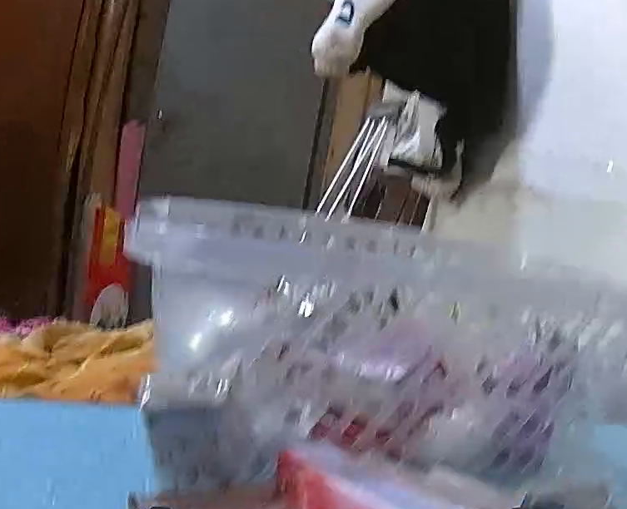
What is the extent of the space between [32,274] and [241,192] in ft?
3.219

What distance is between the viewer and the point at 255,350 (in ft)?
0.808

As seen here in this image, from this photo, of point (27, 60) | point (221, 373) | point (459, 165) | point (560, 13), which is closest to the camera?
point (221, 373)

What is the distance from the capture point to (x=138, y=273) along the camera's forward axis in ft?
8.477

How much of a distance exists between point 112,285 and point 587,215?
194.0cm

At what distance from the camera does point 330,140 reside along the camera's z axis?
2.848 metres

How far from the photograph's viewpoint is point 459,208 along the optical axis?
1.567 metres

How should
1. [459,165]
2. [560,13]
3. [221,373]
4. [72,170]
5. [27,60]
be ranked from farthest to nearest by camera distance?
1. [72,170]
2. [27,60]
3. [459,165]
4. [560,13]
5. [221,373]

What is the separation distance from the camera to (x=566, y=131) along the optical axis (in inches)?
47.29

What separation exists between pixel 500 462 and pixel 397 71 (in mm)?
1135

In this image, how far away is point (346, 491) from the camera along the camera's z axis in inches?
7.94

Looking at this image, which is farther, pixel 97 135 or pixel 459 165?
pixel 97 135

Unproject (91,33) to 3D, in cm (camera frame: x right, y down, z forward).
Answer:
(-90.4, -94.4, 234.1)

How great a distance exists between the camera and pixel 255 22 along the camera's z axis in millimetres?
2633

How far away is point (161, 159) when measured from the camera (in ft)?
8.580

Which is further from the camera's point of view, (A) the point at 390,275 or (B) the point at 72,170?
(B) the point at 72,170

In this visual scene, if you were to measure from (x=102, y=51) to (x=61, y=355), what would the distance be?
1779 millimetres

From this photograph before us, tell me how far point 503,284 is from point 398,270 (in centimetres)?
4.9

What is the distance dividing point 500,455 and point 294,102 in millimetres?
2600

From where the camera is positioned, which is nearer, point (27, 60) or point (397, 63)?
point (397, 63)

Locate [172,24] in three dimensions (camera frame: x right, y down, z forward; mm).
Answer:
(-602, -1016, 2520)

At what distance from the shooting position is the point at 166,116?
2.592 metres

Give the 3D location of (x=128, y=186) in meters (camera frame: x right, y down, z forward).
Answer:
(-0.794, -0.313, 2.607)
